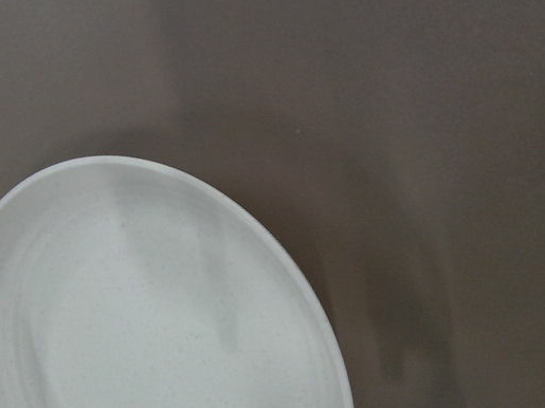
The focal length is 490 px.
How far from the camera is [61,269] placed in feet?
0.765

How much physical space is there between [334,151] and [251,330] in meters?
0.081

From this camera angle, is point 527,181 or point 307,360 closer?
point 527,181

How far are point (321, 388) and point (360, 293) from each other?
4.0cm

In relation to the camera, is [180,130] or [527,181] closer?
[527,181]

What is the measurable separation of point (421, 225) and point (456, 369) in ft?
0.179

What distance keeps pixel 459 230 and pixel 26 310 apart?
0.668 ft

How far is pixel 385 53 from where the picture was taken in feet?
0.569

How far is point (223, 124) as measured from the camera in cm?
20.1

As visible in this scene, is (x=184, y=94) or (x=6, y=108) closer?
(x=184, y=94)

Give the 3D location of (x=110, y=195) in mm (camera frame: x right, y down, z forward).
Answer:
(-68, -4, 208)

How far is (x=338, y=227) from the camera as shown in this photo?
0.190 metres

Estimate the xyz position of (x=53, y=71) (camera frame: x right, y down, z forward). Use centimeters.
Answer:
(-10.3, -6.2, 23.0)

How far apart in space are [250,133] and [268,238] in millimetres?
49

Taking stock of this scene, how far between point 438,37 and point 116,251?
0.160 m

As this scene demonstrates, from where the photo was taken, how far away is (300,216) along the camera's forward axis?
195 mm

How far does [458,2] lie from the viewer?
0.163 m

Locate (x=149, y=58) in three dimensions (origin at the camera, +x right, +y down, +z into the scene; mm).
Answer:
(-53, -63, 209)

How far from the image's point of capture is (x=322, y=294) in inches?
7.71

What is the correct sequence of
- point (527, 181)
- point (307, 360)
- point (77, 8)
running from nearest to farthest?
point (527, 181)
point (307, 360)
point (77, 8)

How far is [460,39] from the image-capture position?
0.164m

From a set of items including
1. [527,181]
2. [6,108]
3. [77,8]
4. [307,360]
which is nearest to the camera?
[527,181]

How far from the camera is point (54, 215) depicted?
0.219 metres
